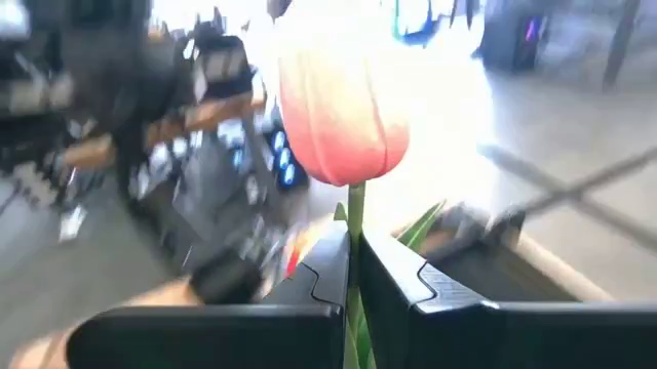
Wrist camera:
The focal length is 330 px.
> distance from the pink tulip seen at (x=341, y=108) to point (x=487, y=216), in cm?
About 48.8 cm.
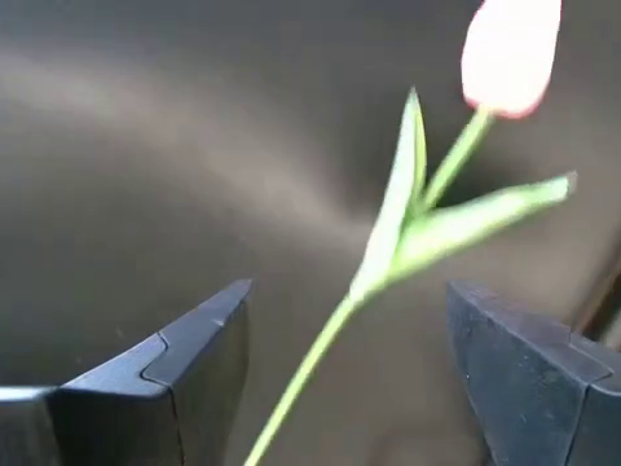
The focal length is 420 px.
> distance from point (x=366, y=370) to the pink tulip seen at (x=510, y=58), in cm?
About 17.1 cm.
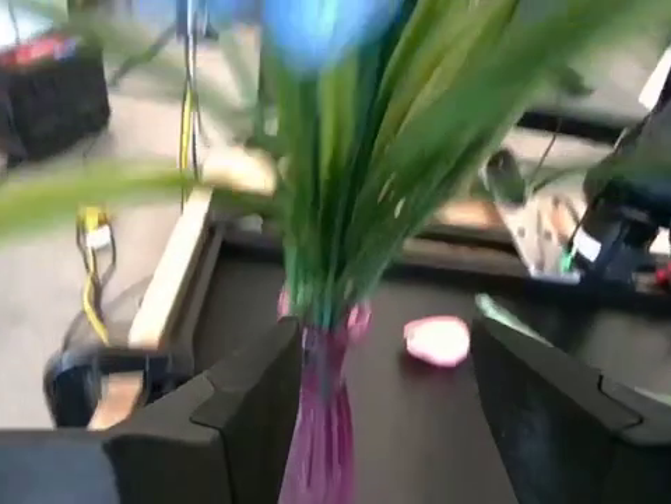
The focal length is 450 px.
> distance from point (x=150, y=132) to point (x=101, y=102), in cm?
About 23.4 cm.
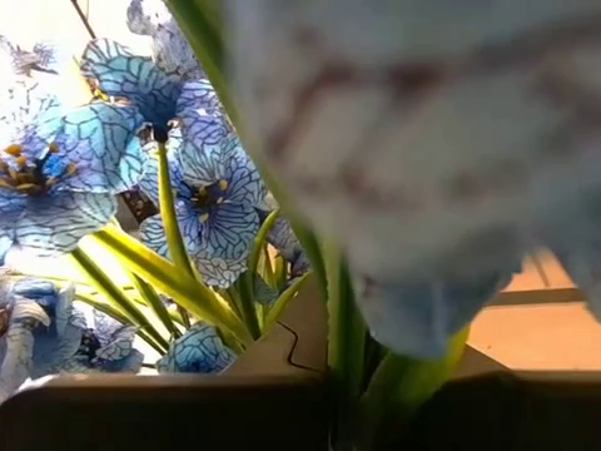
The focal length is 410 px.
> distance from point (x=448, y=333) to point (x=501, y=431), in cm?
About 2.8 cm.
